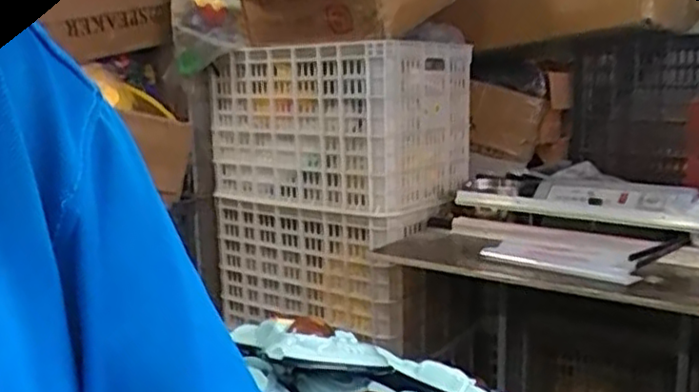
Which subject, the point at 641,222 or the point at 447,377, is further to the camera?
the point at 641,222

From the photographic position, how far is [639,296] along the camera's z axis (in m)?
1.12

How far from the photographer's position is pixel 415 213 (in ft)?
5.19

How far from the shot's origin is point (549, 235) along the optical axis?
4.578 feet

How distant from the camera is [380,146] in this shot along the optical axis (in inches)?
57.38

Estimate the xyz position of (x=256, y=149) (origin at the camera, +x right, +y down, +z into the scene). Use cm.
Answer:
(-22.8, -11.3, 168.6)

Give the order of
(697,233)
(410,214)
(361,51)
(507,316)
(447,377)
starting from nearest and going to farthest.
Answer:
(447,377) → (697,233) → (361,51) → (410,214) → (507,316)

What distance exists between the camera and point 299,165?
1.62m

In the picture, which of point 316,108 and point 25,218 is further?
point 316,108

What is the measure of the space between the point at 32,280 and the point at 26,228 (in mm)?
15

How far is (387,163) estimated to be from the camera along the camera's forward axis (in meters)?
1.50

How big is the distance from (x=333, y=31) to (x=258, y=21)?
242 mm

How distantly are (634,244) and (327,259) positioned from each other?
0.68 m

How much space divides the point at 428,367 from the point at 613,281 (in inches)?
13.87

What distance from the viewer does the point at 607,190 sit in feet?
4.95

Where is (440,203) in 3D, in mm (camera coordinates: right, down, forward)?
(214, 17, 1616)

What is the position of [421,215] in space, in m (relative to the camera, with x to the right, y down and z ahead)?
(0.165, 0.045, 1.579)

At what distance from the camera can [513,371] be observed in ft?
6.03

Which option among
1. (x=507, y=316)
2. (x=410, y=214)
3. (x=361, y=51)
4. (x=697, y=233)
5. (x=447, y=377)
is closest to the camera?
(x=447, y=377)

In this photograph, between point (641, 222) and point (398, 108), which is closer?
point (641, 222)

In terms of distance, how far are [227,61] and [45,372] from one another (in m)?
1.57

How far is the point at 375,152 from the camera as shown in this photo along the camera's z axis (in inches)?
58.42

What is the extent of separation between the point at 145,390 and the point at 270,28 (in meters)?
1.45
